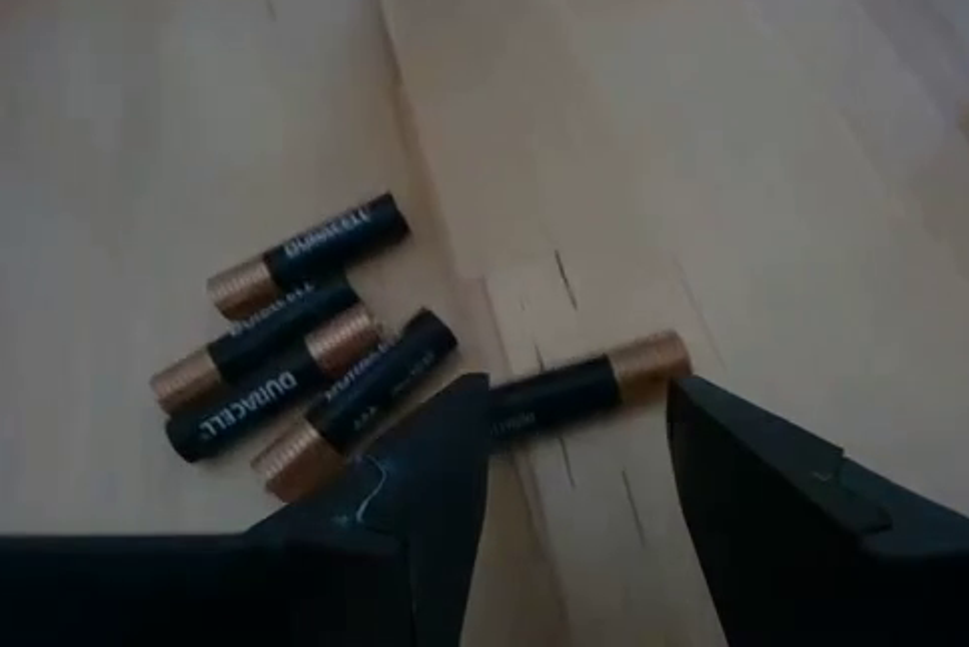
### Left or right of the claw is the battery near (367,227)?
In the photo, the battery near (367,227) is found to the left of the gripper.

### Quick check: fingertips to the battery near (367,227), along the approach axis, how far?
Ignoring sideways offset, the battery near (367,227) is ahead of the fingertips along the tool axis by 4 centimeters.

